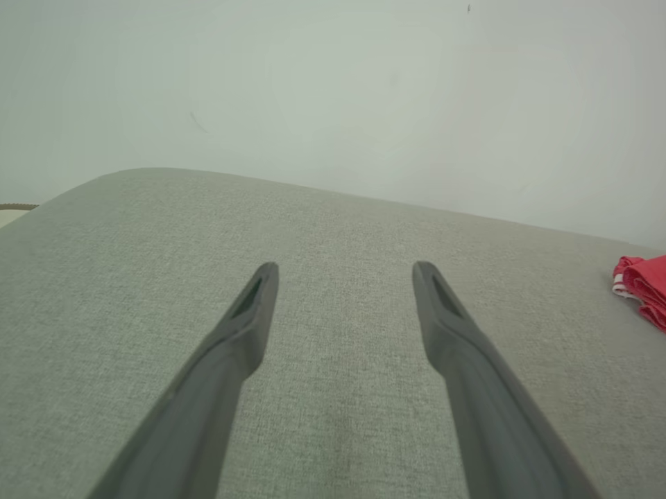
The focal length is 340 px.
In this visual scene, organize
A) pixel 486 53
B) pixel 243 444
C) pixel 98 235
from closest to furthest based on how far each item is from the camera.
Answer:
pixel 243 444
pixel 98 235
pixel 486 53

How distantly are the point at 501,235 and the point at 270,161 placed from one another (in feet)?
1.24

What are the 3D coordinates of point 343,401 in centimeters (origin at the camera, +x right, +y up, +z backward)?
(0.5, -8.0, -18.1)

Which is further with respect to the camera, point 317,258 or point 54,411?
point 317,258

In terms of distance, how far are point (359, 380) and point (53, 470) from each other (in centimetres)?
14.5

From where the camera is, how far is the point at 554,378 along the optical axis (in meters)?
0.21

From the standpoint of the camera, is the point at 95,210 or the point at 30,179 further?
the point at 30,179

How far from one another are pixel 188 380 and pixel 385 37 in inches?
21.12

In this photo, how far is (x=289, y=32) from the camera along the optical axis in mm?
479

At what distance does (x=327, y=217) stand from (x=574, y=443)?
10.14 inches

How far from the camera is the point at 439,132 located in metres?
0.53

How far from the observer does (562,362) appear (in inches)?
8.61

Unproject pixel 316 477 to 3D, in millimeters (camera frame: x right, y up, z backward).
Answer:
(-8, -102, -152)

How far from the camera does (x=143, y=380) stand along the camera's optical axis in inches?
7.02

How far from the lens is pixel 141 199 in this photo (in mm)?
340

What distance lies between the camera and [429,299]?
0.09m

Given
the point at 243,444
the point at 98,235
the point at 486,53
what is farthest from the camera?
the point at 486,53

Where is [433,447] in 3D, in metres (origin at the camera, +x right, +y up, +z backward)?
(0.049, -0.097, -0.167)

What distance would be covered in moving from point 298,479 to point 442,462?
0.224ft

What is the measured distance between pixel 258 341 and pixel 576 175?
652mm

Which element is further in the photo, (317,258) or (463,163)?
(463,163)

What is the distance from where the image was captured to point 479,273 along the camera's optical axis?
293 millimetres

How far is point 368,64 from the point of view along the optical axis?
0.49 m
